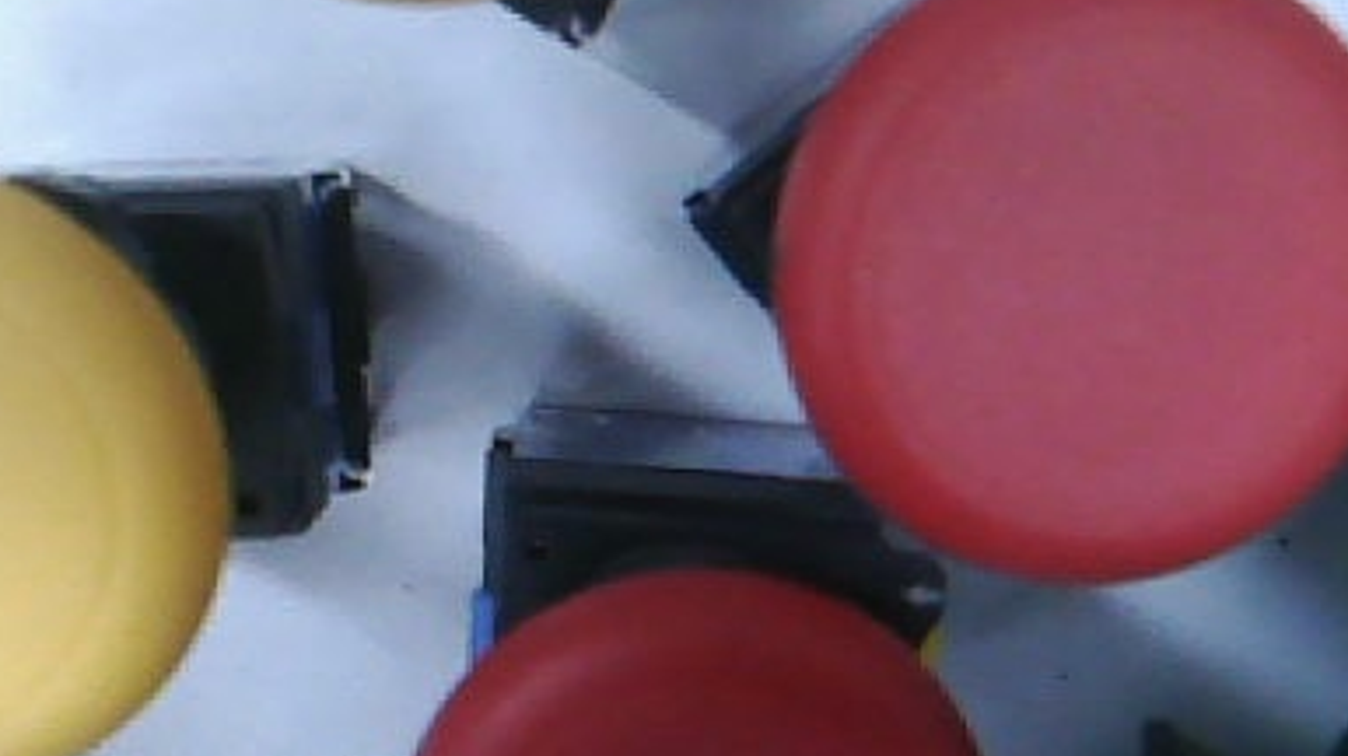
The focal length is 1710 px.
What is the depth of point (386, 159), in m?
0.169
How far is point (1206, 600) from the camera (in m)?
0.186
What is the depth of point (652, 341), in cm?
17.5
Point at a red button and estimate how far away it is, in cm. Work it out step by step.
Location: (1097, 229)
Endpoints: (868, 493), (1328, 33)
Size in the image = √((1328 − 868)² + (493 − 33)²) = 651 px
True size ≈ 3.7 cm
Distance from the camera = focal length × true size ÷ size in the image = 1710 × 3.7 ÷ 651 = 9.7 cm
